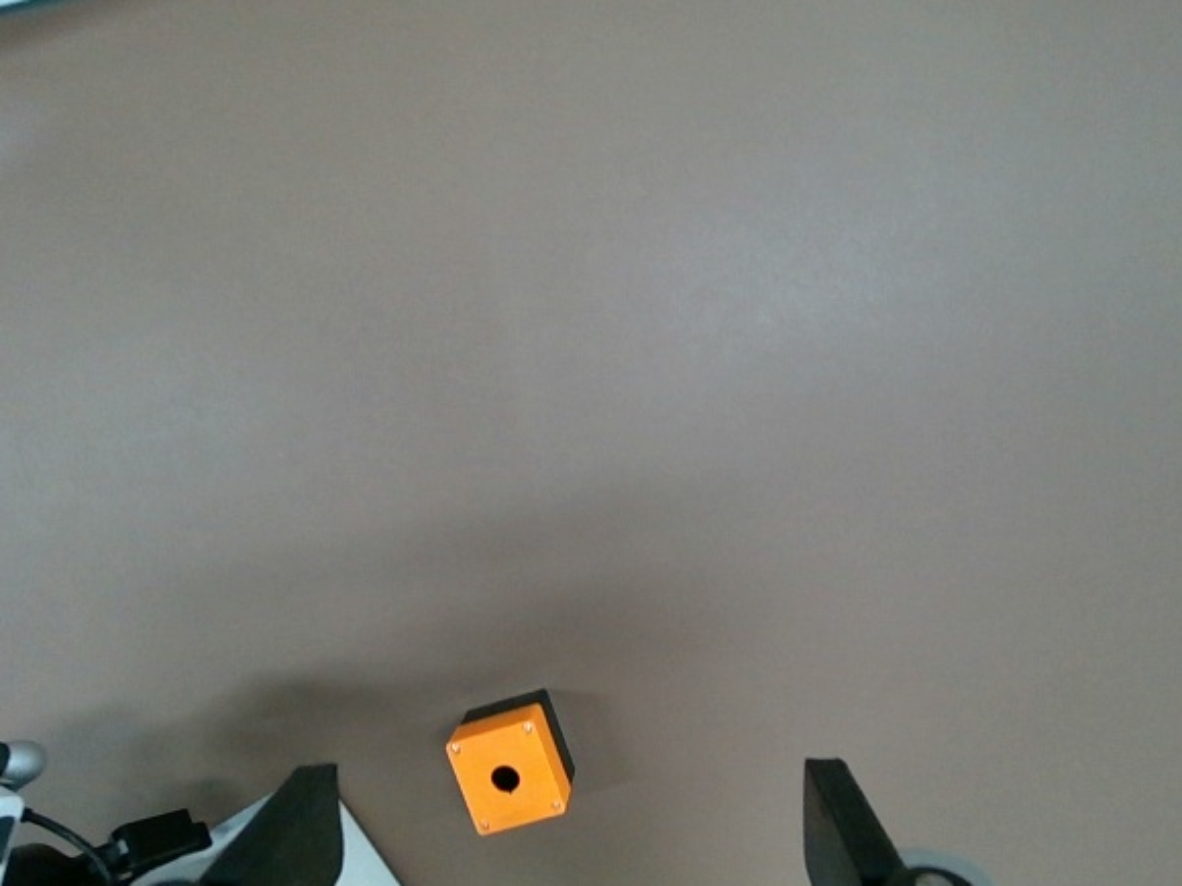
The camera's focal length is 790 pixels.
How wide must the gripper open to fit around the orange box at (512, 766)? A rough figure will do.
around 9 cm

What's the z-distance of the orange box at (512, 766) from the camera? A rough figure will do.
around 61 cm

